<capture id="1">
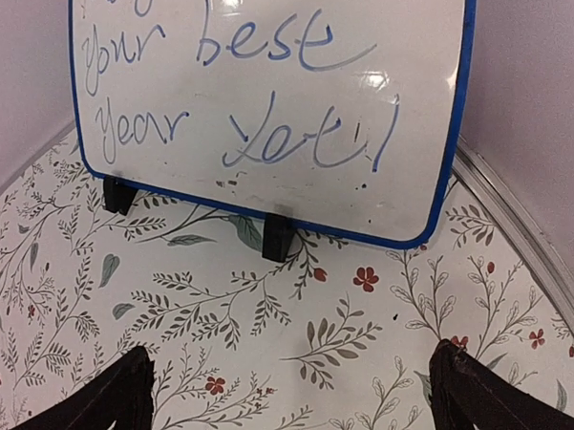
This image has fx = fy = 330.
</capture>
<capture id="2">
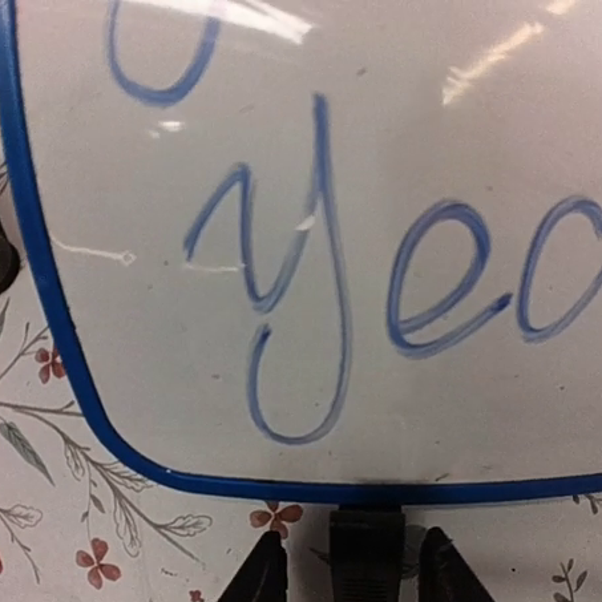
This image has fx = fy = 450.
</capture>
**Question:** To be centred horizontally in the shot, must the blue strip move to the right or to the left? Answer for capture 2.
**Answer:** Right

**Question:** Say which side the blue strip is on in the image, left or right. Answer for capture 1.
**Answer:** Right

